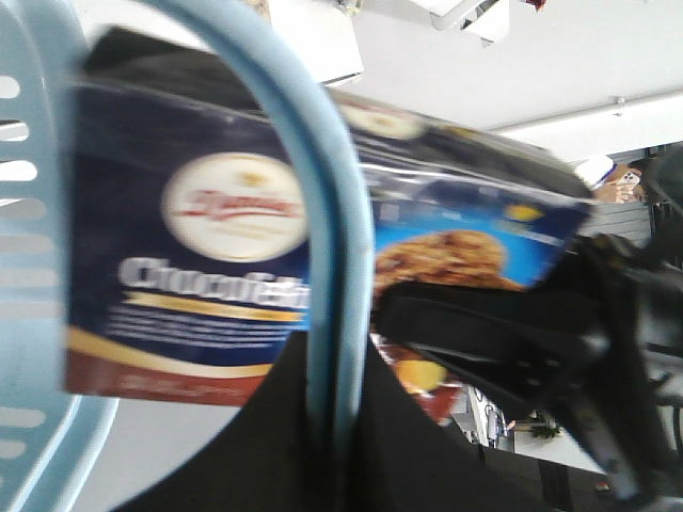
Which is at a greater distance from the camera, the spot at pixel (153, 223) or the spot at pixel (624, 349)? The spot at pixel (624, 349)
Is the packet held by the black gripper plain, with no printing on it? No, the packet has printed words and pictures on it.
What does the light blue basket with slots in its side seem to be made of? Plastic
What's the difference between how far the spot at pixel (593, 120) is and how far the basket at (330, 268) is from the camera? 115.1 cm
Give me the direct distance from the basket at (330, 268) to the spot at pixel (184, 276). 6.6 cm
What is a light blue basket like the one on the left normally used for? It is normally used for holding or carrying items.
